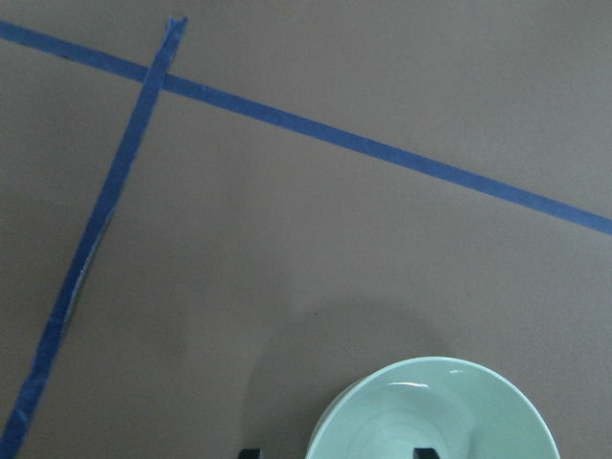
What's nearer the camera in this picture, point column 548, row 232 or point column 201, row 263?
Point column 201, row 263.
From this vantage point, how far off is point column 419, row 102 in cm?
Approximately 27.0 centimeters.
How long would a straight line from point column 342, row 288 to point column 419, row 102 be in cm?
Approximately 12.3 centimeters.
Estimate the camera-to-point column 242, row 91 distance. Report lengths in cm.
Approximately 25.2 centimeters.
